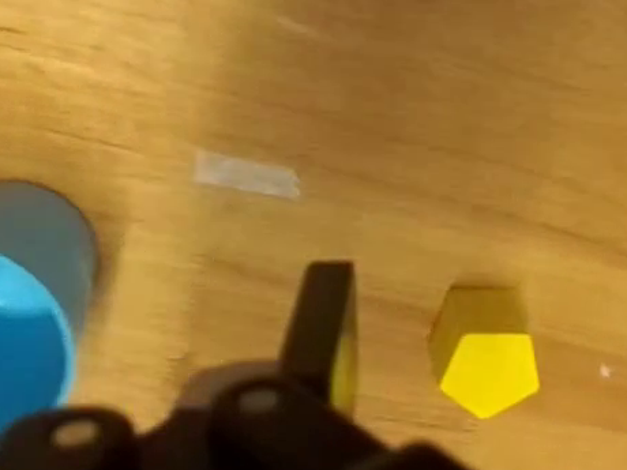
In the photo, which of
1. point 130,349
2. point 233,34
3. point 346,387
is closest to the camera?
point 346,387

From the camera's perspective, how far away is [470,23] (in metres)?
0.371

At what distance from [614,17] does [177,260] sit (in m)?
0.195

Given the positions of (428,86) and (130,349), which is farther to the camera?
(130,349)

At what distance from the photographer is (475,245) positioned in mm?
402

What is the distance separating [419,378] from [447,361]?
0.035 metres

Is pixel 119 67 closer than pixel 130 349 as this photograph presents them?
Yes

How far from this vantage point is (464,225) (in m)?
0.398

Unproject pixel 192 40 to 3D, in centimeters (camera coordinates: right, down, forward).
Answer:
(-4.3, -7.2, 37.6)

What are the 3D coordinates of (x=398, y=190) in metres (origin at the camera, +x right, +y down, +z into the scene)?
(0.034, -0.018, 0.394)

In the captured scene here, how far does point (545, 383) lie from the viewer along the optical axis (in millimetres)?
423

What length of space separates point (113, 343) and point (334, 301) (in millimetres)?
296

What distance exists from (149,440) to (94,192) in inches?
11.46

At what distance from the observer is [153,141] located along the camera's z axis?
39.0cm

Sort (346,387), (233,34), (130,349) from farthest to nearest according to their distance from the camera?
1. (130,349)
2. (233,34)
3. (346,387)

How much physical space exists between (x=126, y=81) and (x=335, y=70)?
0.253ft

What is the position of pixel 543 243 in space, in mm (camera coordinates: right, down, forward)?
(94, 3, 400)

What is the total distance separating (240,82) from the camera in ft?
1.251

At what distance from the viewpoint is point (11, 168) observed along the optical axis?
0.397 metres

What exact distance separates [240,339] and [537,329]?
0.124m

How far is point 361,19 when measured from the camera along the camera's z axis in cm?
37.2

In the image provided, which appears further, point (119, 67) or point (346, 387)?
point (119, 67)

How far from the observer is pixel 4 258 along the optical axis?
0.333 meters
